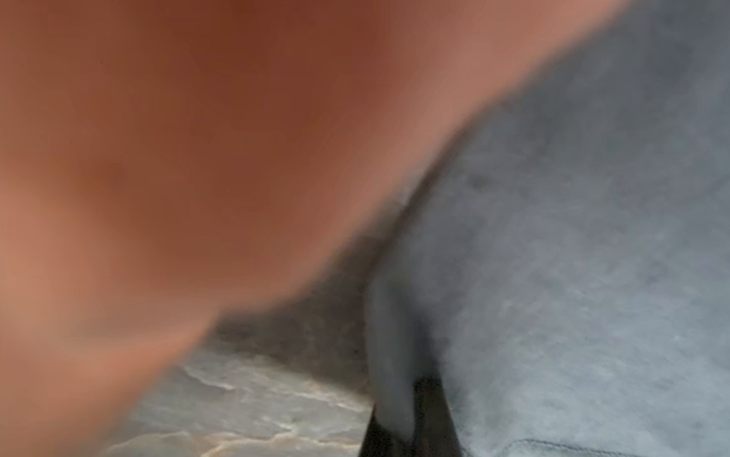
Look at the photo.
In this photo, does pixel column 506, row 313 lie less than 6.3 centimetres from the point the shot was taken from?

no

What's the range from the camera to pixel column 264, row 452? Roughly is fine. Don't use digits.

eleven centimetres

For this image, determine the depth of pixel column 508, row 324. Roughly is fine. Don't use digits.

nine centimetres

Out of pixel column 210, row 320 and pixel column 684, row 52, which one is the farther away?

pixel column 210, row 320

